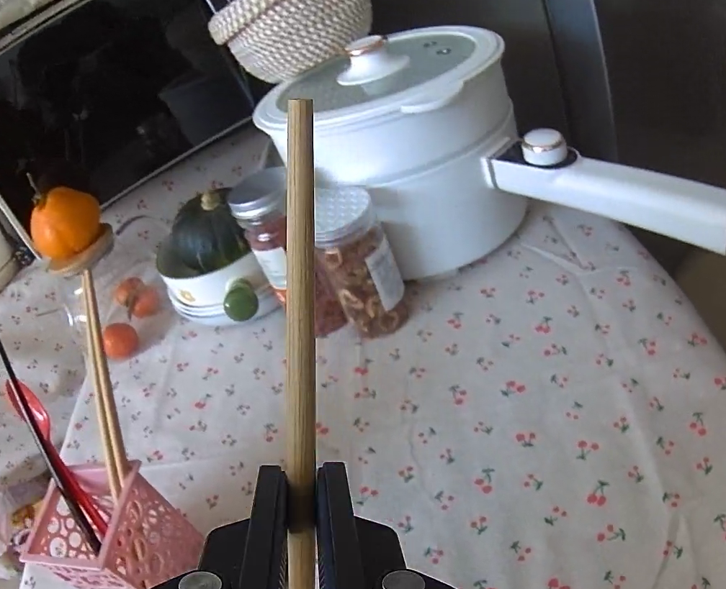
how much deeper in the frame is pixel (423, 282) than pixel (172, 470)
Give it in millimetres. Approximately 89 mm.
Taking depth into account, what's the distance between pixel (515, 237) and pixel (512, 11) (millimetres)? Approximately 306 mm.
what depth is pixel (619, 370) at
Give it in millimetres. Approximately 354 mm.
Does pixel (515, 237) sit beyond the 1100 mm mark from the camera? No.
